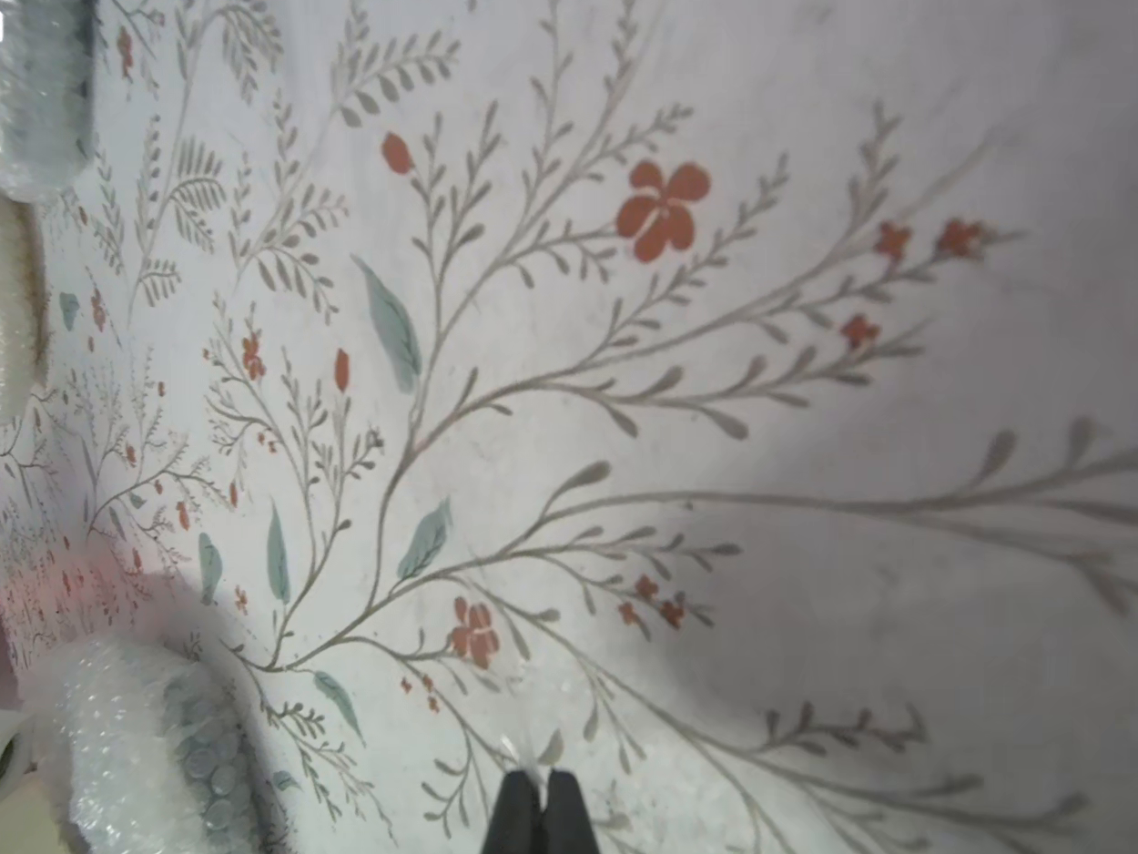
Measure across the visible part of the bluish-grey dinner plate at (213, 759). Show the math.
Physical size ~ 6.4 cm
Edges: (85, 853), (255, 790)
Size in pixels = sqrt((255 - 85)**2 + (853 - 790)**2) = 181 px
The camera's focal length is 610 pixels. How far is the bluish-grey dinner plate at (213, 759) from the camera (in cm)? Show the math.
Distance from the camera = focal length * physical size / size in pixels = 610 * 6.4 / 181 = 21.6 cm
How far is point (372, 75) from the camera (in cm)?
12.7
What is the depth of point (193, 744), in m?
0.219
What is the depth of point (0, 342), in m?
0.314
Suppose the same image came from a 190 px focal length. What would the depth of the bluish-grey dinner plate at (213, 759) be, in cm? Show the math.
Distance from the camera = focal length * physical size / size in pixels = 190 * 6.4 / 181 = 6.7 cm
